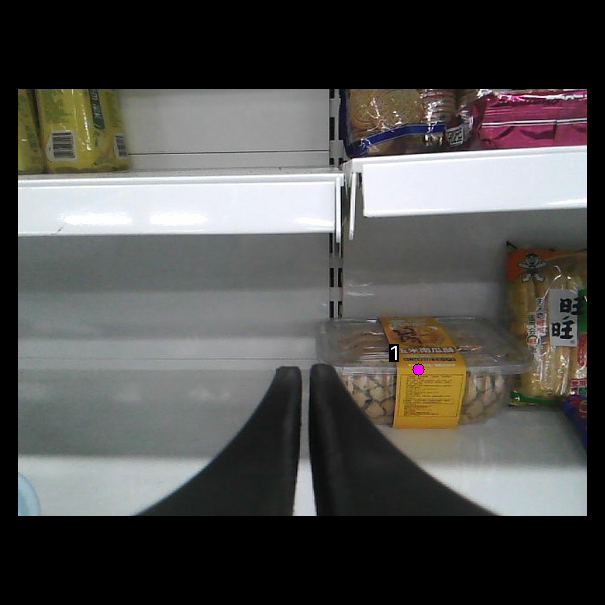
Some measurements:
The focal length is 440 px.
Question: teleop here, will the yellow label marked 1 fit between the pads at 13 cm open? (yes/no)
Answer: Yes.

